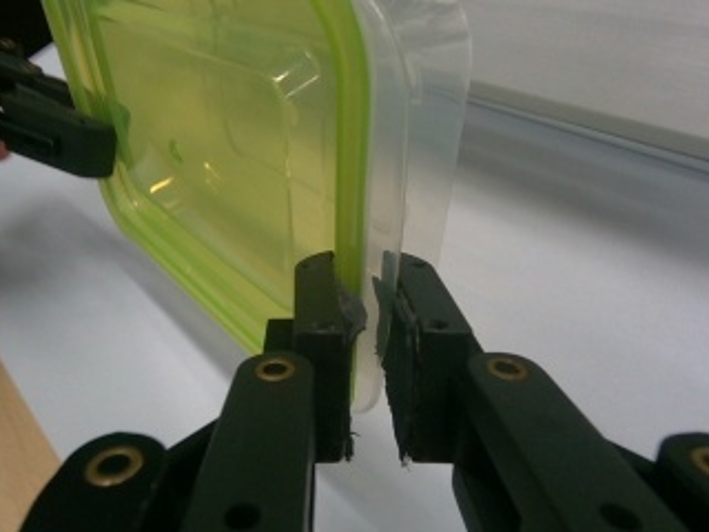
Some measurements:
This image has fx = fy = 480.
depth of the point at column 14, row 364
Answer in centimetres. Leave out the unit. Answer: 22.2
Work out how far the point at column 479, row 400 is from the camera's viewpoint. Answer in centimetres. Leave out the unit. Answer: 6.6
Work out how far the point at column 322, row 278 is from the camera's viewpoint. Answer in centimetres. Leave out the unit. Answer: 9.4
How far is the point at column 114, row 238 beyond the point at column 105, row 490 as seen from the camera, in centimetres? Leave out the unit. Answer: 21.0
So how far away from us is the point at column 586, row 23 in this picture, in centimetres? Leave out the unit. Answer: 24.6
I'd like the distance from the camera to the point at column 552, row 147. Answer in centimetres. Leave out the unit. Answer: 22.5
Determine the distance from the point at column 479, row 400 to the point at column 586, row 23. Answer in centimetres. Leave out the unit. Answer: 24.7
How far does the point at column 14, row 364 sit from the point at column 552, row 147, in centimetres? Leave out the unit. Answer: 27.5
